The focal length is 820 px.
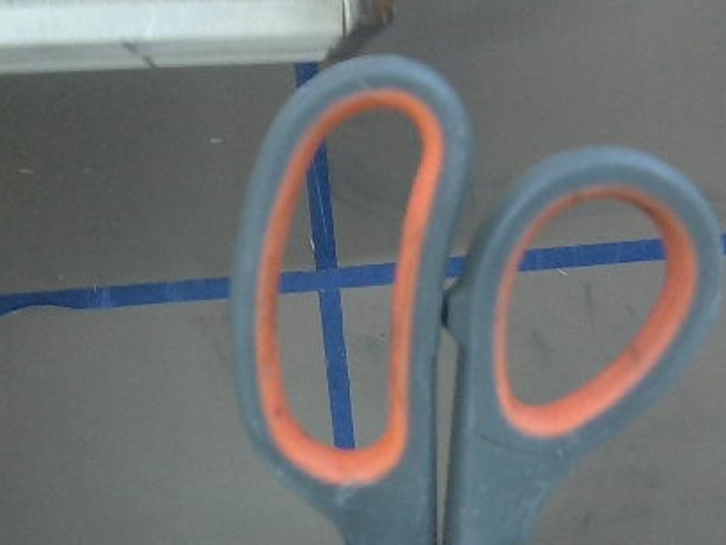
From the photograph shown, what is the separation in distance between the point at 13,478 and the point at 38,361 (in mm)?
62

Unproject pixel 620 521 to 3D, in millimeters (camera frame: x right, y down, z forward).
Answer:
(127, 122, 399)

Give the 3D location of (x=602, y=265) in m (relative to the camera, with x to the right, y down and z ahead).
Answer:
(0.110, -0.003, 0.379)

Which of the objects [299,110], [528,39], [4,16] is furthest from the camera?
[528,39]

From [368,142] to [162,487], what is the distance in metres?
0.193

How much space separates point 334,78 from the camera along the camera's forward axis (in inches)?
5.36

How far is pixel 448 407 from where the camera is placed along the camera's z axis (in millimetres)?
252

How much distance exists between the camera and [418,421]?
138mm

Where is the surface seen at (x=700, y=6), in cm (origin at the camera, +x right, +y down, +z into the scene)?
(14.6, -11.5, 36.1)

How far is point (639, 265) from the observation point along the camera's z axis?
0.379 m

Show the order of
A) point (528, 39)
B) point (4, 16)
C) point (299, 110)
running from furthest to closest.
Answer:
1. point (528, 39)
2. point (4, 16)
3. point (299, 110)

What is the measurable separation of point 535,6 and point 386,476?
27.8 cm

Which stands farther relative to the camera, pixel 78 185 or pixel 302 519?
pixel 302 519

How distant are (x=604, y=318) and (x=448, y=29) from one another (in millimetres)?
149

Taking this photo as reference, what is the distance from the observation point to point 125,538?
1.325 ft

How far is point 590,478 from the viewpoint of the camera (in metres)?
0.396

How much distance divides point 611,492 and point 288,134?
320mm

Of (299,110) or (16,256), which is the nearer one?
(299,110)

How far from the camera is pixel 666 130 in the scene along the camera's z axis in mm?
369

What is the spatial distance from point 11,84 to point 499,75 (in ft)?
0.708

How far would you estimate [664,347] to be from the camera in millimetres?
143

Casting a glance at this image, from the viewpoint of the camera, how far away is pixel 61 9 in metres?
0.208

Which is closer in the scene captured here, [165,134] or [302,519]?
[165,134]
